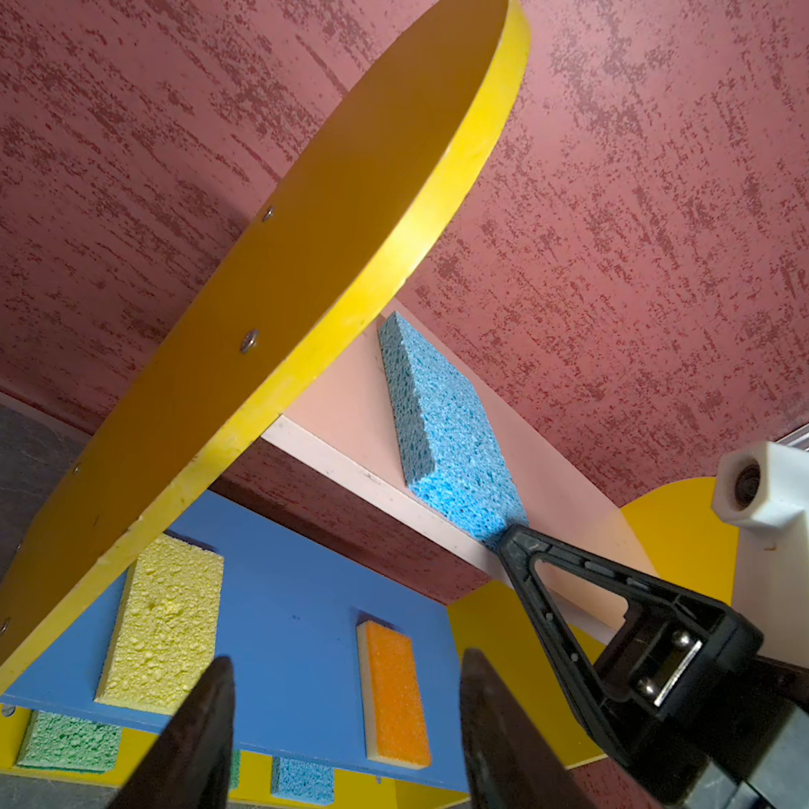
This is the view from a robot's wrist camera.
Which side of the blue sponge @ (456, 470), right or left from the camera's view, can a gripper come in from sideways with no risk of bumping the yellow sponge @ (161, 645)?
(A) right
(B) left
(A)
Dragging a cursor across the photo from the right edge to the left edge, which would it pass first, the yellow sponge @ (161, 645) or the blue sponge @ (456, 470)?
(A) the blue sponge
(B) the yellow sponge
(A)
